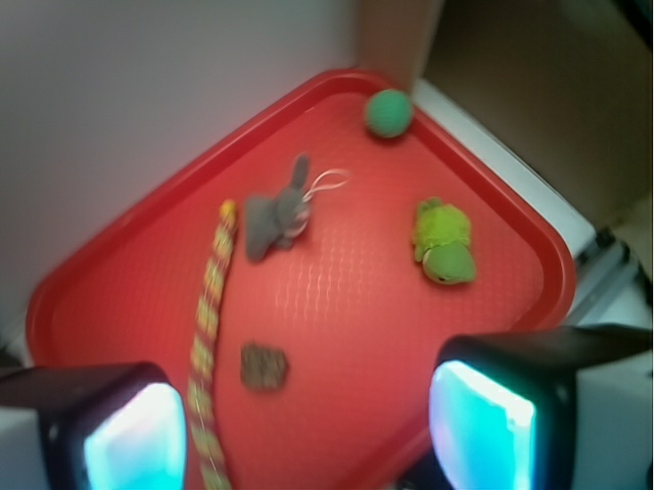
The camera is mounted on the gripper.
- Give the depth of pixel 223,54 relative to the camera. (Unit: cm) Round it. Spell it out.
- Twenty-six centimetres
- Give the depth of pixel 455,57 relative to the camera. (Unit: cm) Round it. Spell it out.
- Twenty-nine centimetres
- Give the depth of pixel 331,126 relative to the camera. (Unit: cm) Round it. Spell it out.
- Thirty-two centimetres
